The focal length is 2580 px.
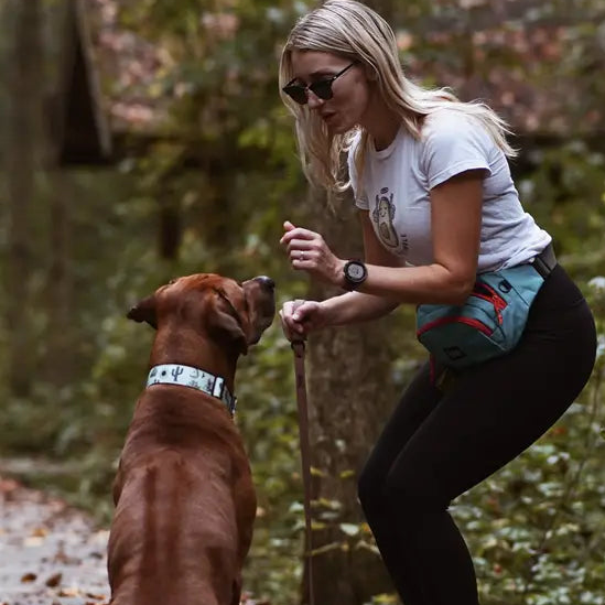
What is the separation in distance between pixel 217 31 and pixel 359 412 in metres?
13.3

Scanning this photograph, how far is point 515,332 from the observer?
811cm

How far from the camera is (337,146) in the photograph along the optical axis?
29.1 ft

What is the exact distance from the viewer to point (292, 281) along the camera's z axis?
20.3 m

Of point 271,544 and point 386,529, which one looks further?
point 271,544

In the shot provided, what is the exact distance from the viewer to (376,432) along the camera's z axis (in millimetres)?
13439

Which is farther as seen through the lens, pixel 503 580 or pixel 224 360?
pixel 503 580

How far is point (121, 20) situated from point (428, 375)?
65.2 feet

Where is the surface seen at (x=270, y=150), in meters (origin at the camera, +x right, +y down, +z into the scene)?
(-0.29, -1.37, 23.29)

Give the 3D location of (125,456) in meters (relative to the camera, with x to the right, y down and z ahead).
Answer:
(-0.55, 0.48, 8.02)

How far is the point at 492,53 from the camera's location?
948 inches

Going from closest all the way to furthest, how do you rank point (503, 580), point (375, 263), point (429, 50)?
point (375, 263) → point (503, 580) → point (429, 50)

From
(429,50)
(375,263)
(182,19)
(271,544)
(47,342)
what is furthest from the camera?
(47,342)

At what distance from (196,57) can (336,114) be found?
58.5ft

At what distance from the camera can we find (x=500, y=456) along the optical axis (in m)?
8.18

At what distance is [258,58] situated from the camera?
909 inches

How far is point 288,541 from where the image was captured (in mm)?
16498

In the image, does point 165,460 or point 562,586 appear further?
point 562,586

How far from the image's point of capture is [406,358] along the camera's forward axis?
665 inches

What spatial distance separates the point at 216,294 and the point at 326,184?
79 centimetres

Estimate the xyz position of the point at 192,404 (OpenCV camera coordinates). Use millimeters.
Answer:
(-348, 323, 8143)

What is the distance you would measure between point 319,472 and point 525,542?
113cm

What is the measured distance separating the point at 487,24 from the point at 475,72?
12.6 feet
